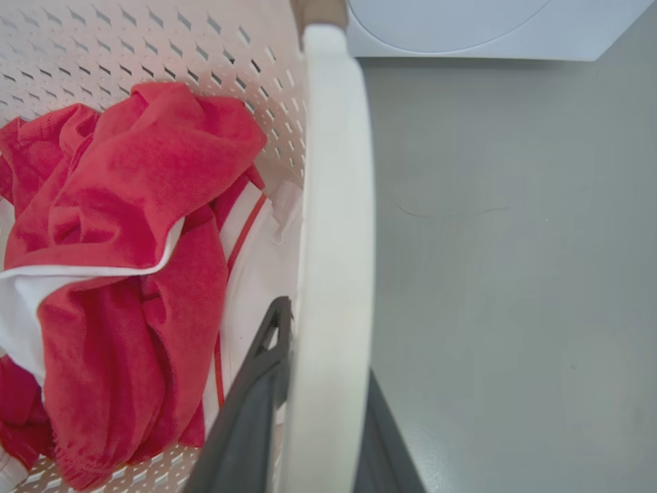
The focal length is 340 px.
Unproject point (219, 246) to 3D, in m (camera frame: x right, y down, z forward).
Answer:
(-0.047, 0.000, 0.142)

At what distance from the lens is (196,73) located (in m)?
0.136

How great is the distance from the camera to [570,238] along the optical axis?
0.598 ft

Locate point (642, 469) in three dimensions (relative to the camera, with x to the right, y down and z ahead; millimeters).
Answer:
(158, 111, 172)

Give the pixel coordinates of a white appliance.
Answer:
(476, 28)

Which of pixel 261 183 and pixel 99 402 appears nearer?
pixel 99 402

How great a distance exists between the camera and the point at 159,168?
0.381 ft

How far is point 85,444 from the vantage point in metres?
0.124

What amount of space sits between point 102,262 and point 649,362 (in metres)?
0.254

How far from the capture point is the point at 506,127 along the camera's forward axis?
0.618 ft

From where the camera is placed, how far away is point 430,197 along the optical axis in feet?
0.631

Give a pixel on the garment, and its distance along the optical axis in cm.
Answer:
(134, 240), 11.5 cm

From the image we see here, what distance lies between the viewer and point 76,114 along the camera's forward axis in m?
0.172

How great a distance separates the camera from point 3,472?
0.118 meters

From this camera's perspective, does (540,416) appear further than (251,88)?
Yes

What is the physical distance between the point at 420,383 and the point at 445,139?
5.34 inches

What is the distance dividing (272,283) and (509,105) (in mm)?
159

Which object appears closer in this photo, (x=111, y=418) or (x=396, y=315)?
(x=111, y=418)

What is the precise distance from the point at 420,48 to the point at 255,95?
113 millimetres
